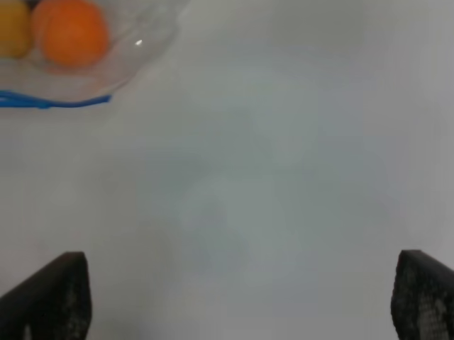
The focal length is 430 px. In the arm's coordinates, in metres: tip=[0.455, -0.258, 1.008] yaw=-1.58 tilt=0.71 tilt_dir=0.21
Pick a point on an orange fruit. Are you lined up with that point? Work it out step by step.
Orange fruit: at (69, 31)
Going straight down, the gripper lands at: (288, 297)
Gap right in the picture ≈ -0.188 m
Gap up in the picture ≈ 0.244 m
Picture right, in the arm's axes = (cos(yaw), sin(yaw)) = (cos(-1.58), sin(-1.58)) = (-0.009, -1.000)
Picture up, in the arm's axes = (-sin(yaw), cos(yaw)) = (1.000, -0.009)
Move = gap right × picture right + gap up × picture up = -0.188 × (-0.009, -1.000) + 0.244 × (1.000, -0.009) = (0.246, 0.186) m
New position = tip + move = (0.455, -0.258) + (0.246, 0.186) = (0.701, -0.072) m
Distance to move = √(0.246² + 0.186²) = 0.308 m
Lined up (within 0.02 m)? 0.308 ≥ 0.02, so no
